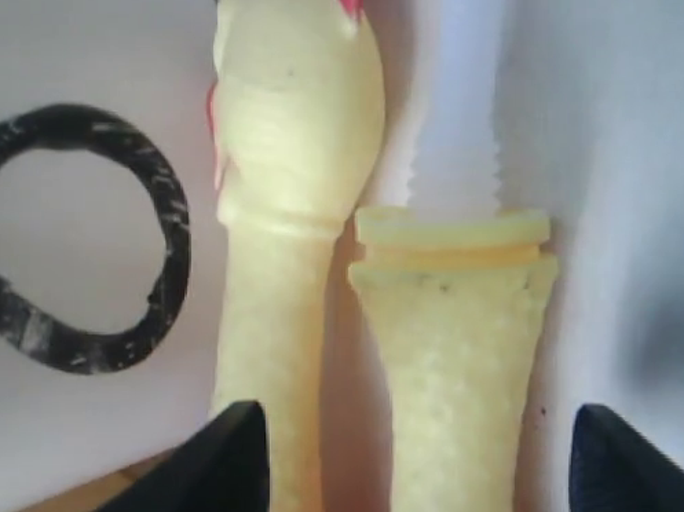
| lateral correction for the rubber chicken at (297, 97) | Left |
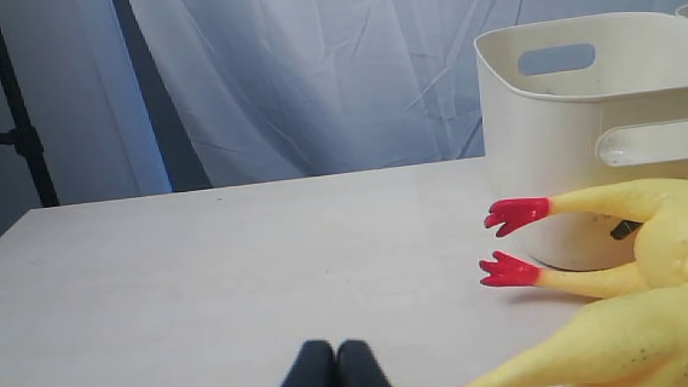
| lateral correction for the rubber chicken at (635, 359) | Right |
